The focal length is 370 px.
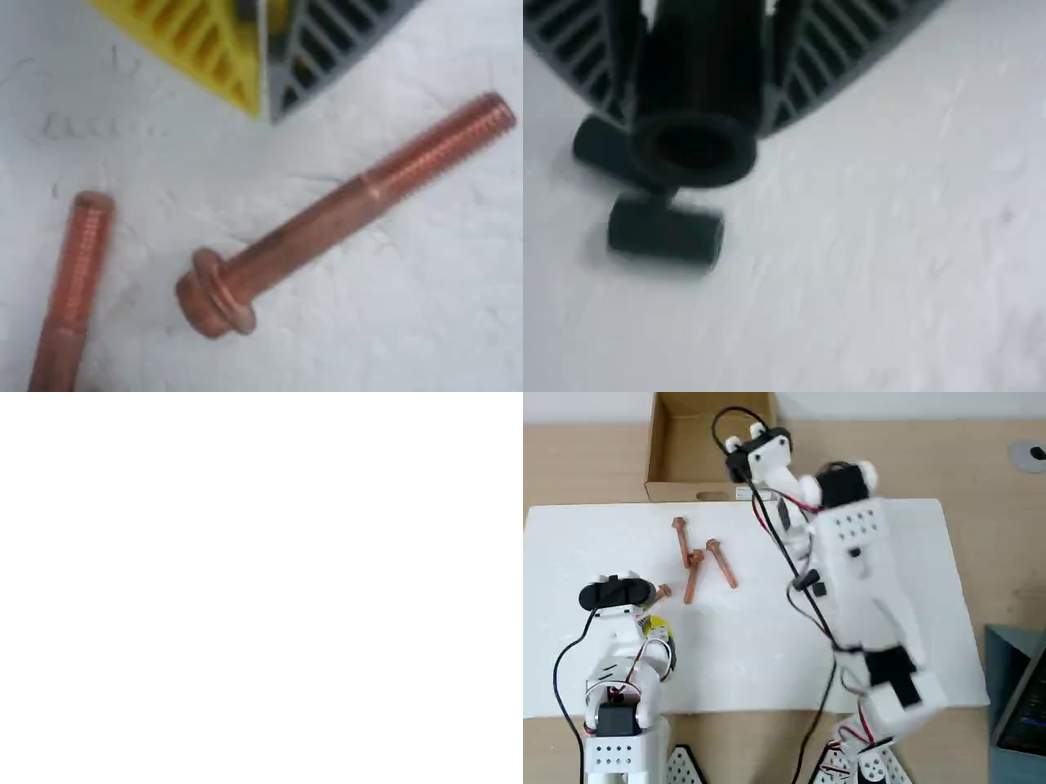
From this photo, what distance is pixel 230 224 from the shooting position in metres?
0.133
